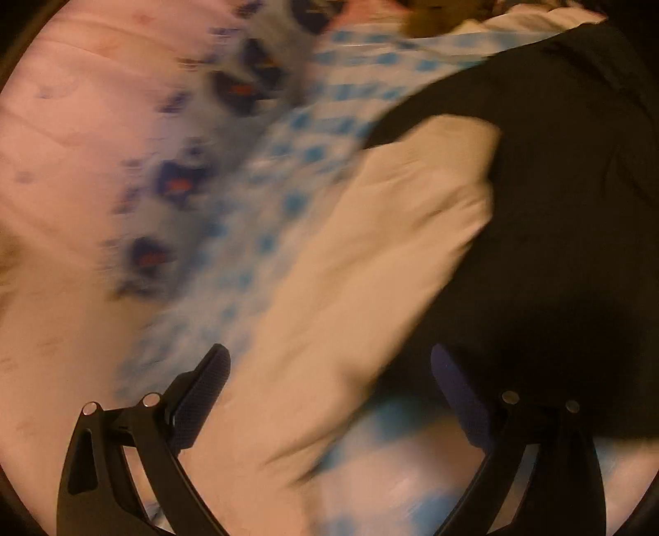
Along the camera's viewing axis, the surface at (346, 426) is 21.8 cm out.
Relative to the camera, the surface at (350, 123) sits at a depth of 49.9 cm.
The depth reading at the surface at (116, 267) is 80.8 cm.
